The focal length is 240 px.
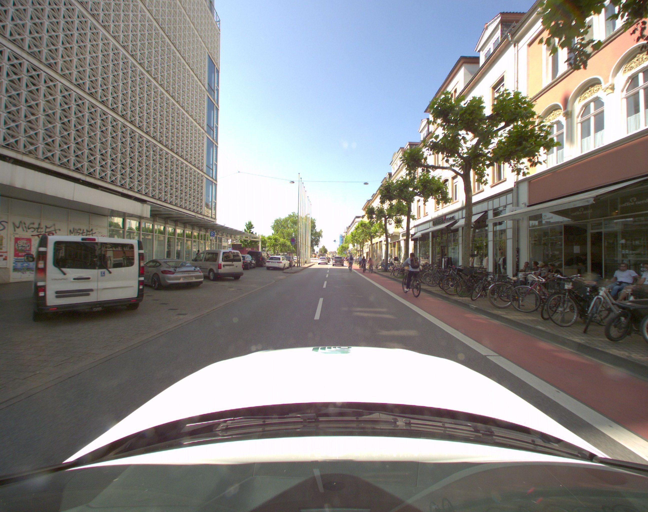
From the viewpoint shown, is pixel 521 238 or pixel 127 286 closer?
pixel 127 286

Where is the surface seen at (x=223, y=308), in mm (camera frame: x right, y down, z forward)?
(-3172, 1615, 7308)

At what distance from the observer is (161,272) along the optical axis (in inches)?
391

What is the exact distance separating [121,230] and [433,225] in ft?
82.4

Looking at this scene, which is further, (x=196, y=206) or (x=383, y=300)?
(x=196, y=206)

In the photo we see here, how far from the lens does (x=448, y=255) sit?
20903mm

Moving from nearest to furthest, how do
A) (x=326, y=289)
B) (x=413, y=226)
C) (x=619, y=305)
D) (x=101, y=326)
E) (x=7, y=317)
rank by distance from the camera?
(x=619, y=305) → (x=101, y=326) → (x=7, y=317) → (x=326, y=289) → (x=413, y=226)

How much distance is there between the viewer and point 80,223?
13132mm

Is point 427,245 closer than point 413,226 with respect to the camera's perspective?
Yes

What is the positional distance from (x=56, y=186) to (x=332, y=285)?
12280 millimetres

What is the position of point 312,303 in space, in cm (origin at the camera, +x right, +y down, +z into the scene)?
(-52, 159, 799)

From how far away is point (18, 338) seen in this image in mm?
4411

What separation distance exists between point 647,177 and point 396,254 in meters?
30.0

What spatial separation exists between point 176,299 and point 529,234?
53.8 ft

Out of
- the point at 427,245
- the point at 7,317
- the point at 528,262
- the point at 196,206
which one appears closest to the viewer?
the point at 7,317

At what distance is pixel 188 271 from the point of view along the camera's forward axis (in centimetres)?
1034

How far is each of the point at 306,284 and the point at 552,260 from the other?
13.4 meters

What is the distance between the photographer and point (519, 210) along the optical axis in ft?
40.6

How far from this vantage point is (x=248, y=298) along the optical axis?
30.5 feet

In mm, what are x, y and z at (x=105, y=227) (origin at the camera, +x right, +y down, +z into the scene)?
(-13438, -1606, 14615)

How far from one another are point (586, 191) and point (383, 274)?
43.7ft

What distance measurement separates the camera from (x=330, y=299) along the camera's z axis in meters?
8.68

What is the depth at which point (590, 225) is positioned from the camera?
10.5 m
